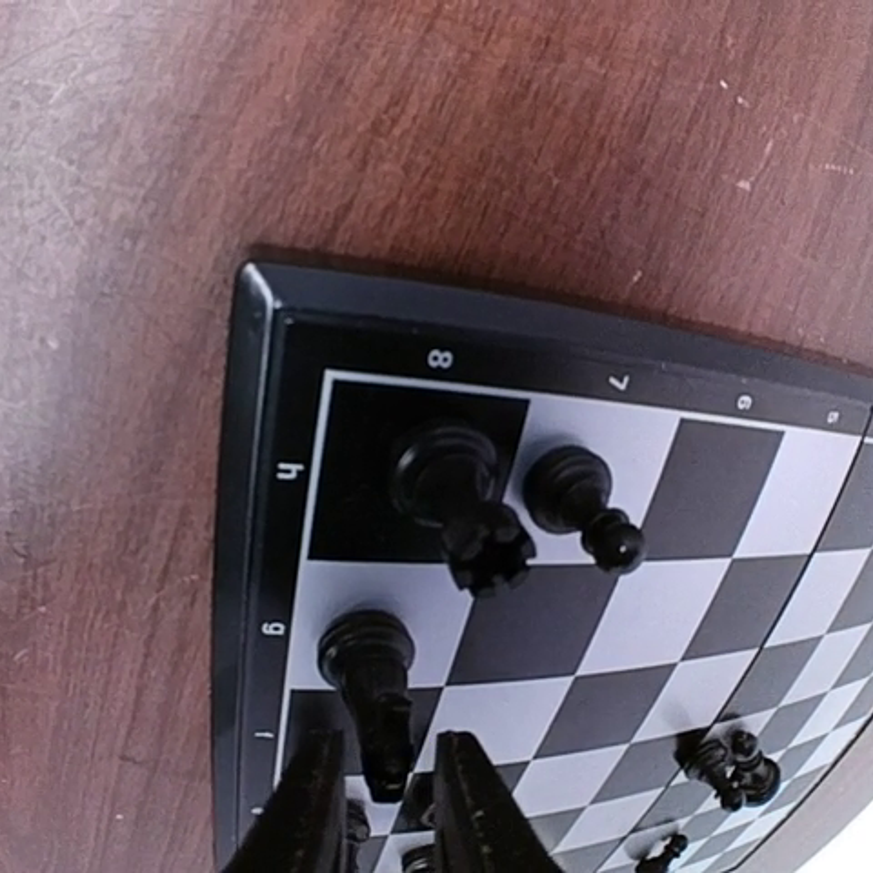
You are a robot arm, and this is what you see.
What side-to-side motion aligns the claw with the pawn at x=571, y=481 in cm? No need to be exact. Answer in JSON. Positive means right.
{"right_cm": 3}

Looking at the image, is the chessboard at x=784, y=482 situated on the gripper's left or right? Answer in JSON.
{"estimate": "right"}

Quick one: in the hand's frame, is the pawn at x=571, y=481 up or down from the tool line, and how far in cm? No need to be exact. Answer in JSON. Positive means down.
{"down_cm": -4}

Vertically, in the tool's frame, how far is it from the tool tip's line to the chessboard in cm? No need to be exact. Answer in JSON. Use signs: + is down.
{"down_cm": -3}

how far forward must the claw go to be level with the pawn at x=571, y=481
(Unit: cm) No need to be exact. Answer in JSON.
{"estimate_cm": 2}

